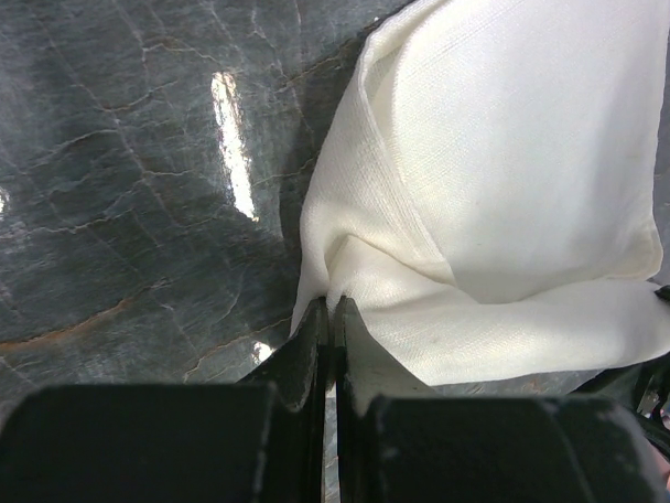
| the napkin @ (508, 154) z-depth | 18 cm. |
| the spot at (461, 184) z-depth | 17 cm. |
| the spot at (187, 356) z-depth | 14 cm. |
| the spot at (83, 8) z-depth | 9 cm. |
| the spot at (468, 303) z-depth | 18 cm. |
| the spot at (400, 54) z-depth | 13 cm. |
